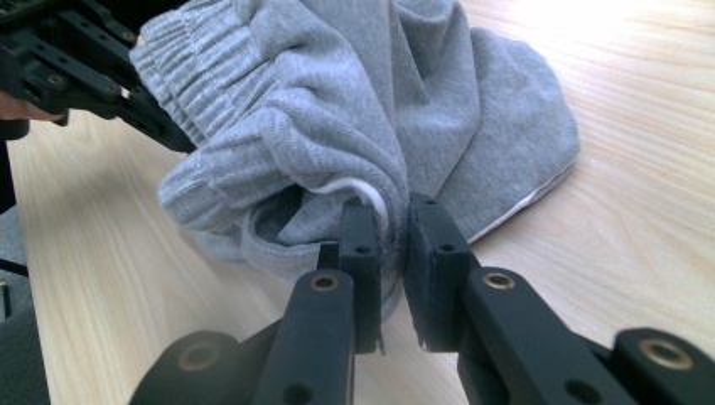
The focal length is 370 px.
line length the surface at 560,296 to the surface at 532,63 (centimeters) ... 14
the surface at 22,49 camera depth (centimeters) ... 17
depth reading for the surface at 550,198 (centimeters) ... 18
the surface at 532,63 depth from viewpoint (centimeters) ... 22
